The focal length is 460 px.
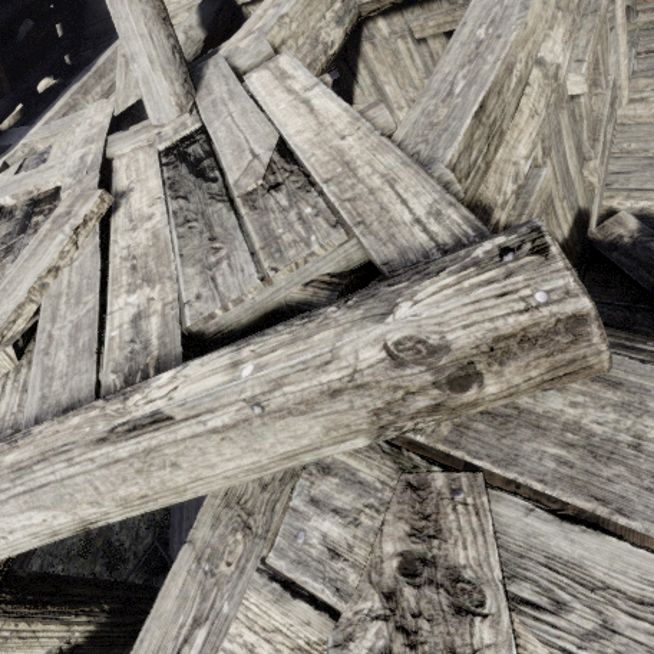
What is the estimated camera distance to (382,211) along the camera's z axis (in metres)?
1.80

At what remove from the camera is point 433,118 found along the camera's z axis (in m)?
2.35

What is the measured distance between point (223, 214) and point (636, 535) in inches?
80.5

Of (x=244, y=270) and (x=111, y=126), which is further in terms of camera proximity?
(x=111, y=126)

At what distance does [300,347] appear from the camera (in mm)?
1345

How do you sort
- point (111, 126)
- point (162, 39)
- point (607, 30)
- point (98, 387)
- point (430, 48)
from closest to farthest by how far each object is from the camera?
point (98, 387) < point (162, 39) < point (111, 126) < point (607, 30) < point (430, 48)

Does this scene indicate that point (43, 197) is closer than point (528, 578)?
No

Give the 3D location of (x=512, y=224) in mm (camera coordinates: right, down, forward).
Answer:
(1256, -710, 3077)

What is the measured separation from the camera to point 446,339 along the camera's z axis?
118 cm

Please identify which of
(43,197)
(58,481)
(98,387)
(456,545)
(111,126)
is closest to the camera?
(456,545)

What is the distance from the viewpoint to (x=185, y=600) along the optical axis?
1.55 metres

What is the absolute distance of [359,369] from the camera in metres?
1.25

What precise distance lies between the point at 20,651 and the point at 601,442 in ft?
12.8

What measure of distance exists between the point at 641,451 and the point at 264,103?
2.54 m

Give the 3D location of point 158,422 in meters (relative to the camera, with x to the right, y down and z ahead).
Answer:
(-0.53, 0.29, 1.46)

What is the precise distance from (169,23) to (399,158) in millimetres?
2876

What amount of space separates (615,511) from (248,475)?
3.34 feet

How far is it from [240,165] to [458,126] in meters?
1.20

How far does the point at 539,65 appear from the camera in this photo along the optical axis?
2.91m

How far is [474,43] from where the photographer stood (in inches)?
103

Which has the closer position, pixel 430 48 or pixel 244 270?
pixel 244 270

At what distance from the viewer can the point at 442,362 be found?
1.18 m

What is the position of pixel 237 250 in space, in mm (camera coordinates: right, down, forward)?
(-415, -363, 2080)
